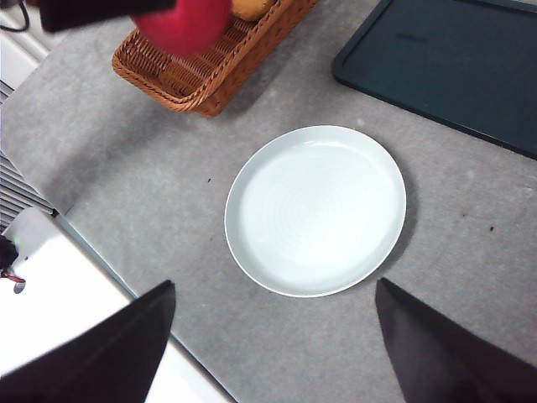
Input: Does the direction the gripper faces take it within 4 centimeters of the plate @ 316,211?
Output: Nope
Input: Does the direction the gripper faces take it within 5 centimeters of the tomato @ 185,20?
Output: Nope
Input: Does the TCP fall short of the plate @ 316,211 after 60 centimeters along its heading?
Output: Nope
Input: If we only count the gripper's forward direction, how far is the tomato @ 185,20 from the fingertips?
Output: 17.7 centimeters
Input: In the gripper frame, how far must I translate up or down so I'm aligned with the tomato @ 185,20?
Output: Up: 9.2 centimeters
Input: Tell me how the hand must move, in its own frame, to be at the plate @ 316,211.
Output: Right: 4.3 centimeters, then down: 7.9 centimeters, then forward: 25.5 centimeters
